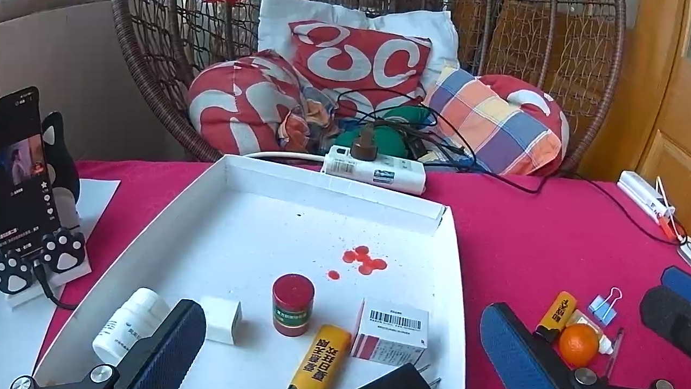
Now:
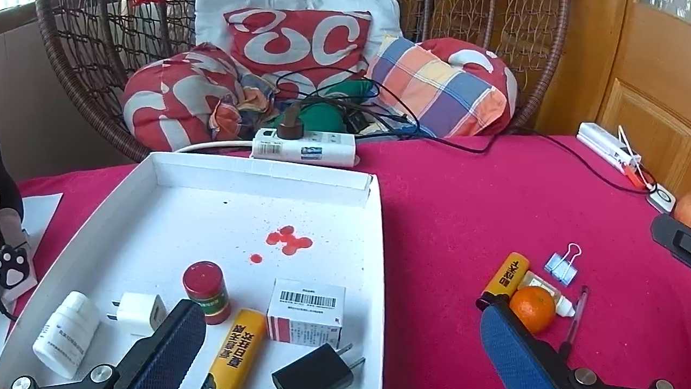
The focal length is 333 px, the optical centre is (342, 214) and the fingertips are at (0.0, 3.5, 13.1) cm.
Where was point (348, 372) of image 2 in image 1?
out of view
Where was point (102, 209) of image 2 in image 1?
[173, 206]
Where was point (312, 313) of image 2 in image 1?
[400, 333]
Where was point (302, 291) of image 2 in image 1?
[390, 312]
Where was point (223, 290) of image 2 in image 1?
[311, 304]
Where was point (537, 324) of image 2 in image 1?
[582, 358]
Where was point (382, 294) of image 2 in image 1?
[461, 320]
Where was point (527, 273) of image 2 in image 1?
[576, 311]
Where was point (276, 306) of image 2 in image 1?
[367, 324]
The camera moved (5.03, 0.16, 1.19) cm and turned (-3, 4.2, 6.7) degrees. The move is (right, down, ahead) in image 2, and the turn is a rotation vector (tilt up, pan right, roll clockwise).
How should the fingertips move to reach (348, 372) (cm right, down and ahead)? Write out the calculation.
Same point in image 1: out of view, so can't triangulate
Depth by eye ≈ 18.6 cm
Right of the camera ≈ 0.4 cm
Down from the camera ≈ 9.6 cm
From the fingertips = (right, down, depth) - fingertips = (0.4, 9.6, 18.6) - (0.0, 3.5, 13.1) = (0.4, 6.1, 5.5) cm
Between the fingers? no
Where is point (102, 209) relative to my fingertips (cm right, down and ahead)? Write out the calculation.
Same point in image 1: (173, 206)
Lens distortion: too large to triangulate
Depth by eye ≈ 24.9 cm
Right of the camera ≈ -22.2 cm
Down from the camera ≈ -0.5 cm
From the fingertips = (right, down, depth) - fingertips = (-22.2, -0.5, 24.9) - (0.0, 3.5, 13.1) = (-22.2, -4.0, 11.8) cm
Between the fingers? no
